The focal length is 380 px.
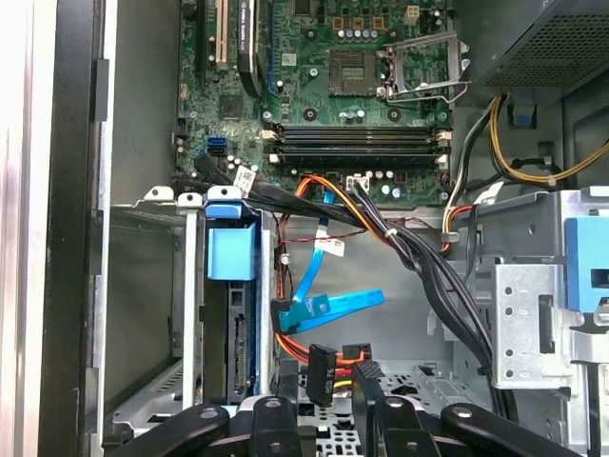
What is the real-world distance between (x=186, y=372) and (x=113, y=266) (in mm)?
90

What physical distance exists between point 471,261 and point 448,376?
126mm

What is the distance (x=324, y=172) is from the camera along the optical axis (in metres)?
0.327

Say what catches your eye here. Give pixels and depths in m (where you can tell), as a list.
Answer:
- disk [237,348]: 0.196 m
- blue flat cable [333,304]
- black cable connector [322,373]

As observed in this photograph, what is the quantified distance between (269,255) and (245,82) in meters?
0.156

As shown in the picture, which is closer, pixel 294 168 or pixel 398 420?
pixel 398 420

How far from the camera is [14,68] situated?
0.367m

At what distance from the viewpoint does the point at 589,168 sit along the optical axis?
0.298m

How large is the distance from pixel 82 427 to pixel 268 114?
26.4cm

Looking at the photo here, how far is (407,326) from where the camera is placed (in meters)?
0.344

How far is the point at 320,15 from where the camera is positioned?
0.342 meters

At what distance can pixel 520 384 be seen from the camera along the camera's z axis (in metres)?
0.182

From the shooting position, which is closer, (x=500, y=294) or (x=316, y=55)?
(x=500, y=294)

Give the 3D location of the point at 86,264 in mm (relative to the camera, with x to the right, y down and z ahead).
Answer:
(-103, 15, 179)

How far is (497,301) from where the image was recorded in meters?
0.184

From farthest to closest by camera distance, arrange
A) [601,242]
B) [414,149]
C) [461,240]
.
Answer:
1. [414,149]
2. [461,240]
3. [601,242]

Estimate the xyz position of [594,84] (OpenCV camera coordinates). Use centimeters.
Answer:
(23.7, -12.0, 30.3)

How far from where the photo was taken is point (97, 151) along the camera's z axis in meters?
0.184
